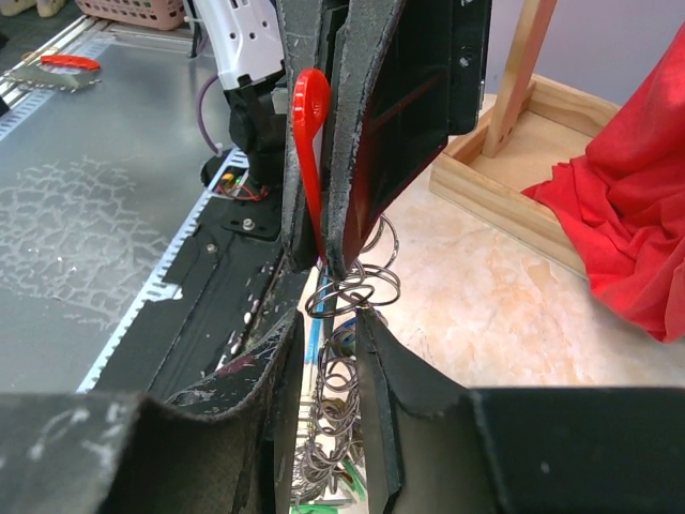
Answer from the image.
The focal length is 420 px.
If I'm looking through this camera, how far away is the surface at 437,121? 14 centimeters
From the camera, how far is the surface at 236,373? 9 centimeters
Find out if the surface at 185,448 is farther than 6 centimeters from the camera no
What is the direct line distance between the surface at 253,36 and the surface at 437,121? 32 centimeters
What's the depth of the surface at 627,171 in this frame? 41 centimeters
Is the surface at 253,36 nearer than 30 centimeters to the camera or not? no
